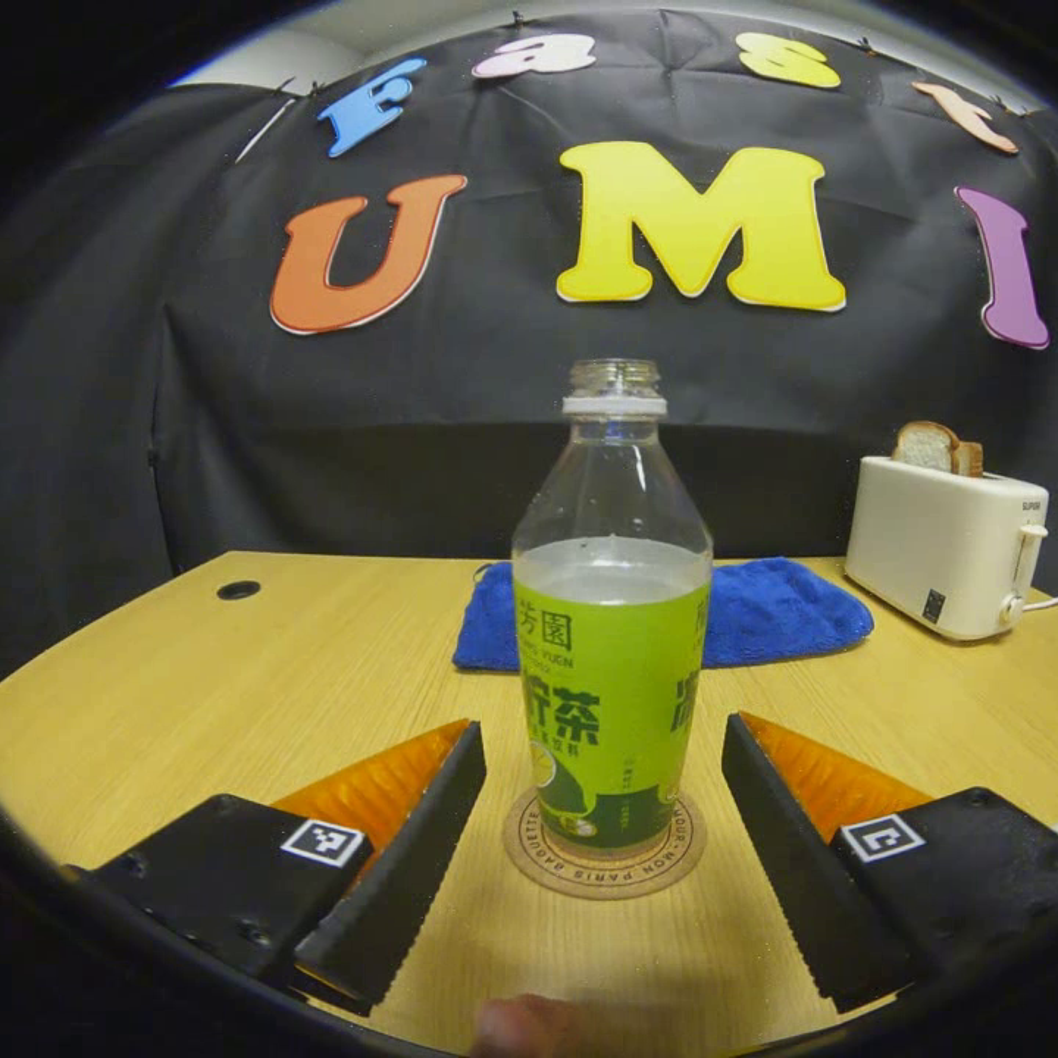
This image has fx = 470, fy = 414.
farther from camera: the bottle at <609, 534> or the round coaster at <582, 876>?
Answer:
The round coaster.
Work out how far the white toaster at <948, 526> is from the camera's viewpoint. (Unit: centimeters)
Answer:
31.0 cm.
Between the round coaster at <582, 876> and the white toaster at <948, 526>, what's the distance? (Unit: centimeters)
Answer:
37.8 cm.
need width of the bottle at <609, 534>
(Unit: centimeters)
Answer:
5.0 cm.
